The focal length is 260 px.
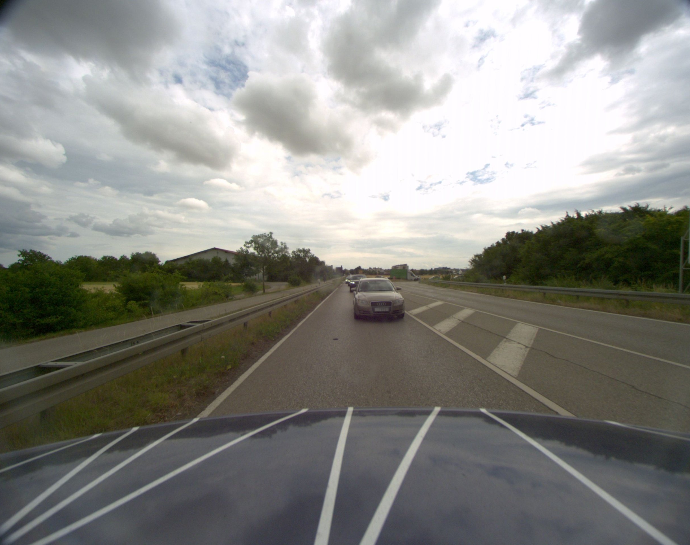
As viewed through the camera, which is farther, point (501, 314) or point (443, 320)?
point (501, 314)

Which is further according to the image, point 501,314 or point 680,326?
point 501,314

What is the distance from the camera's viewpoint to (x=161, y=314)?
12.3m

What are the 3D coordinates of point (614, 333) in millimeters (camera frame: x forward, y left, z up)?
(6390, -6905, -1576)

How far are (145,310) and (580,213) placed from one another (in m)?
32.4

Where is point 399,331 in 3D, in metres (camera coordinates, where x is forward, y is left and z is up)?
(7.40, -1.59, -1.74)

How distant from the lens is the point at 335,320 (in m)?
9.69

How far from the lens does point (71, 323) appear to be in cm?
841

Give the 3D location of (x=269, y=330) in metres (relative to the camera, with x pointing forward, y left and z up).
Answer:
(6.58, 1.93, -1.50)

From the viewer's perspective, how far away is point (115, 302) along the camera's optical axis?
10768 mm

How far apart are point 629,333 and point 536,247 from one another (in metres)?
19.2

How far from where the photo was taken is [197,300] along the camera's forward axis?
1667 cm

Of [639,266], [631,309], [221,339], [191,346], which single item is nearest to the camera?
[191,346]

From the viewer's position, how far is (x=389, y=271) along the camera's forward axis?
68.4m

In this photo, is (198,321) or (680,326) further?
(198,321)

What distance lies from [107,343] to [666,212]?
3091cm

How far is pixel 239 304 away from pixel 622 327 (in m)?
17.4

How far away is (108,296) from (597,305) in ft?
64.1

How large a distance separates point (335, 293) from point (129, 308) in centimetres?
1453

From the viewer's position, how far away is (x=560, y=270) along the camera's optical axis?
20.4 meters

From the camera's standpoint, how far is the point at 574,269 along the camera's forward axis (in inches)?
760

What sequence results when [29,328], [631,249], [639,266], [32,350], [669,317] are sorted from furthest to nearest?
[639,266] > [631,249] > [29,328] > [669,317] > [32,350]

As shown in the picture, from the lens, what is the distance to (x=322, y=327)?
8.47 m
